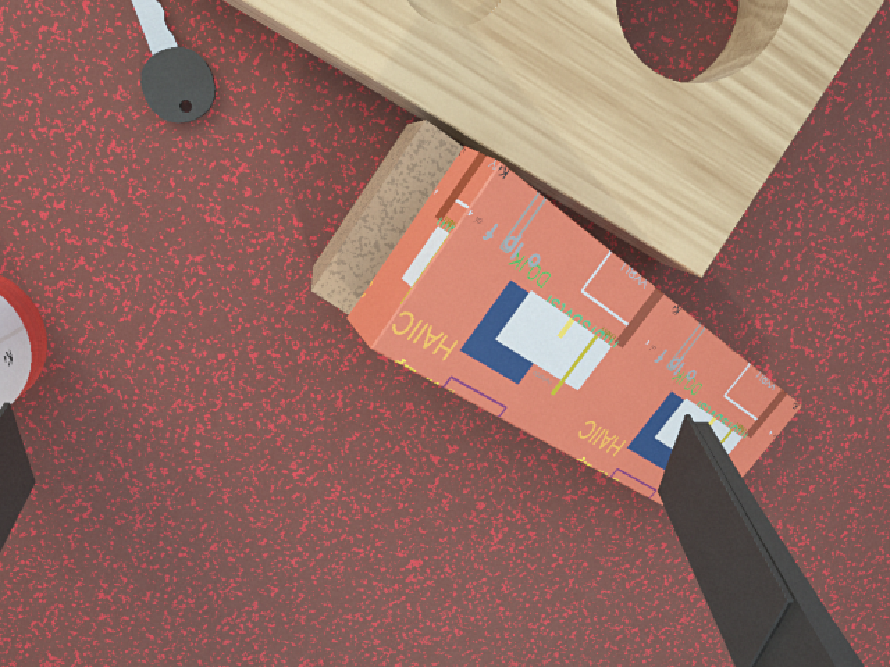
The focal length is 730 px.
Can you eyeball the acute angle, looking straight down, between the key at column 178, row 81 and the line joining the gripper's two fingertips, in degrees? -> 61°
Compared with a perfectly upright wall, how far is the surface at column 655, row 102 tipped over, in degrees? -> 90°
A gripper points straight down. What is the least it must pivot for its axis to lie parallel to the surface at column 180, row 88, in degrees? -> 90°
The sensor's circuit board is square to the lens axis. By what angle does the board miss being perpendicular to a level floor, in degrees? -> 73°
